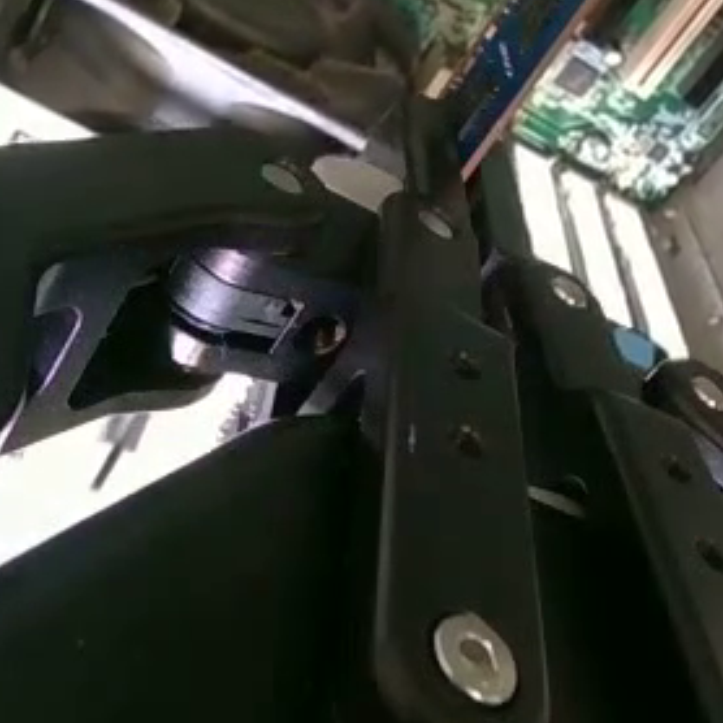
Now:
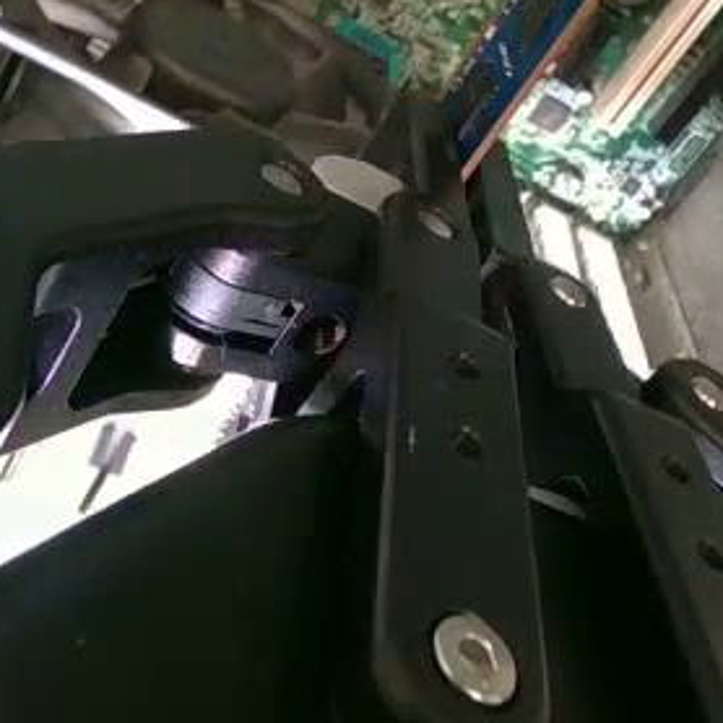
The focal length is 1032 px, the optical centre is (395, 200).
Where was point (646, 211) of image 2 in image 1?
[673, 178]
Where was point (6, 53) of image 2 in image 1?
out of view
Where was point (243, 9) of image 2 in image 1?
out of view
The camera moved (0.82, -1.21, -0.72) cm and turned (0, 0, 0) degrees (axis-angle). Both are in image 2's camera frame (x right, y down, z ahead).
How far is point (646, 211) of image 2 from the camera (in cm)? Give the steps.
Match in image 1: (673, 178)
Lens distortion: small
Without the rotation = (673, 178) rotated by (0, 0, 0) degrees = (673, 178)
Shift in y = 178 - 211 = -33 px
Pixels from centre = 178 - 200 = -22 px
Depth = (focal length * move down - pixels from centre * move ahead) / shift = (1032 * (-1.21) - (-22) * (-0.72)) / (-33) = (-1248.72 - 15.84) / (-33) = -1264.56 / (-33) = 38.3 cm
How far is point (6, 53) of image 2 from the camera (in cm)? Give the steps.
Match in image 1: out of view, so can't triangulate
Depth by eye ~ 20.8 cm
